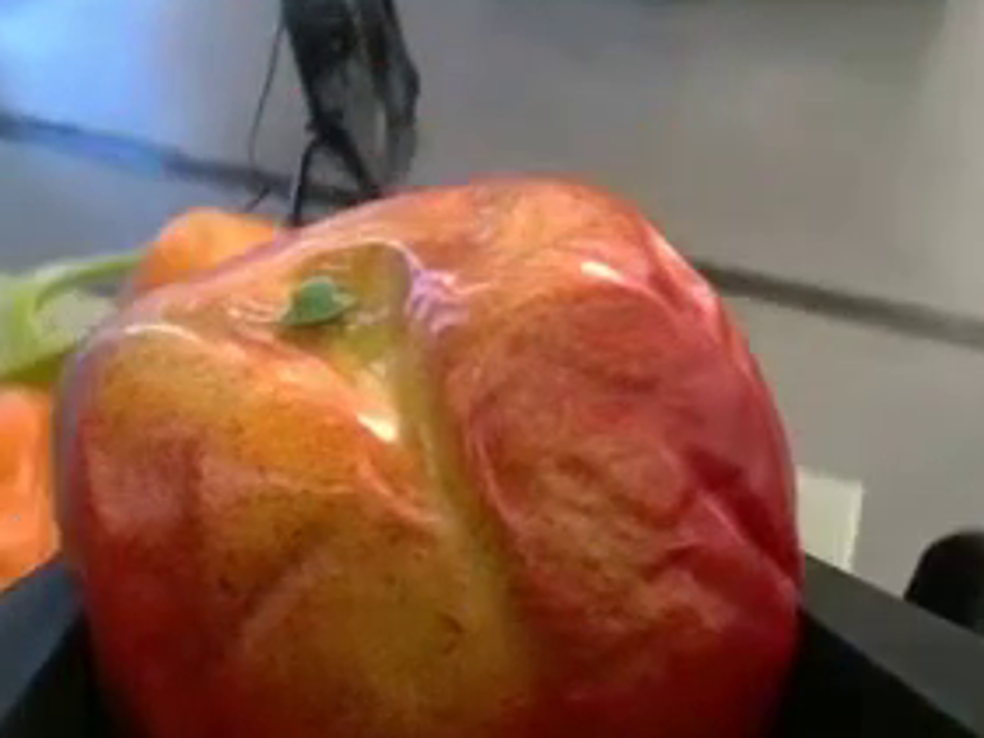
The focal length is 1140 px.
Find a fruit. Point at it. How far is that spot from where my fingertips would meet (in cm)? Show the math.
Where the fingertips would meet: pixel (436, 559), depth ≈ 10.9 cm
Fruit: pixel (428, 529), depth ≈ 7.5 cm
Forward = object depth − fingertip depth = 7.5 − 10.9 = -3.4 cm
Right of the fingertips ≈ -0.4 cm
Down from the fingertips ≈ -0.8 cm
Total distance = √(forward² + right² + down²) = √((-3.4)² + (-0.4)² + (-0.8)²) = 3.5 cm
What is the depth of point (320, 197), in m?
2.107
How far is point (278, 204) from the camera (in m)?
2.144
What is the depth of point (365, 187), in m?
1.880
